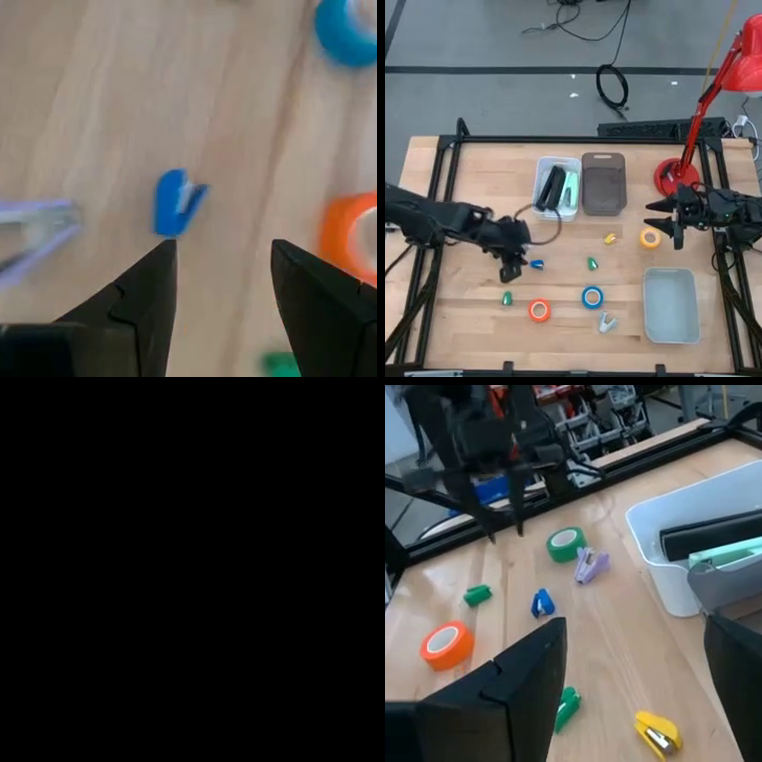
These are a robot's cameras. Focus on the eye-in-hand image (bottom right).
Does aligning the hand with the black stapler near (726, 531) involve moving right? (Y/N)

Y

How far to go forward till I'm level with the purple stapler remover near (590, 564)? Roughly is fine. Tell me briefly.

The purple stapler remover near (590, 564) is 355 mm ahead.

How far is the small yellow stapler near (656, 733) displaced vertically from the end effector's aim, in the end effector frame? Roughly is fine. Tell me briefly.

Approximately 159 mm down.

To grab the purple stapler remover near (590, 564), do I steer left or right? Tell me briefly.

The purple stapler remover near (590, 564)? left.

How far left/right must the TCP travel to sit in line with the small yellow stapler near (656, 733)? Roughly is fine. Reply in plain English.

For the small yellow stapler near (656, 733): 32 mm to the right.

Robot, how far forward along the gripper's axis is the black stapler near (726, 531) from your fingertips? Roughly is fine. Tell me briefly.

It's 292 mm.

